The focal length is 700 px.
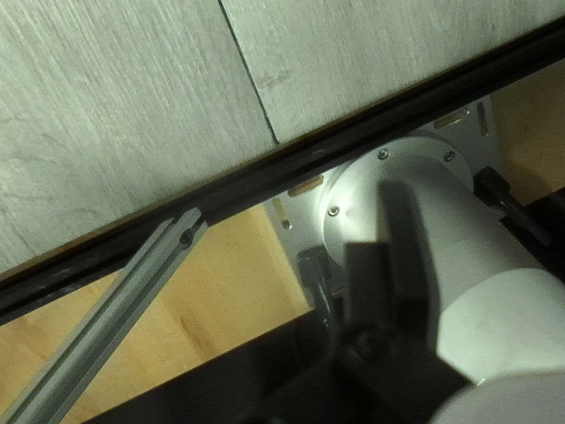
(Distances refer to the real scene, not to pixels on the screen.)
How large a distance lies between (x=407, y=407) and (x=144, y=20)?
36.6 centimetres

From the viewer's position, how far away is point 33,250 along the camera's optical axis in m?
0.482

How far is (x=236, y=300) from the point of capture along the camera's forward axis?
0.556 meters

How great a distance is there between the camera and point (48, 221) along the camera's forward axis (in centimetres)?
47.5

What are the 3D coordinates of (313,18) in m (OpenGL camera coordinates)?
(0.020, 0.123, -0.450)

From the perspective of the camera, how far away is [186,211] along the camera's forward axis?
0.483 m

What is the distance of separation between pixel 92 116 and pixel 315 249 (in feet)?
0.634

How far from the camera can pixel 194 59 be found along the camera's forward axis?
0.443 meters

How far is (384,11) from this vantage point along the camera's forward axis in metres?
0.461

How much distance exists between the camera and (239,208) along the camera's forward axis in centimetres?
48.9

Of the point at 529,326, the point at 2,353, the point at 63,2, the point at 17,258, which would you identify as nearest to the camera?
the point at 529,326

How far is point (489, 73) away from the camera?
0.492m

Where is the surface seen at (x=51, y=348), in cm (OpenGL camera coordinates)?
(-16.6, -9.8, -53.0)

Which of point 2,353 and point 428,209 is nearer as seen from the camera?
point 428,209

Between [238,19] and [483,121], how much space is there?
0.680 feet

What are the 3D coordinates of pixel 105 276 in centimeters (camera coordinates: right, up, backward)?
(-12.2, -4.5, -50.4)

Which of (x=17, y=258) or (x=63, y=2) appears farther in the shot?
(x=17, y=258)

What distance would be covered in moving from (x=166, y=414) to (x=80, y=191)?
1.596 ft

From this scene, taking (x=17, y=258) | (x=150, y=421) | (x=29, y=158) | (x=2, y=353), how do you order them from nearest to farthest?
1. (x=29, y=158)
2. (x=17, y=258)
3. (x=2, y=353)
4. (x=150, y=421)

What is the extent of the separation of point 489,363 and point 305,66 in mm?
220

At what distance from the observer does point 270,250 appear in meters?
0.540

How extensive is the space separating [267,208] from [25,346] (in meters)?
0.198
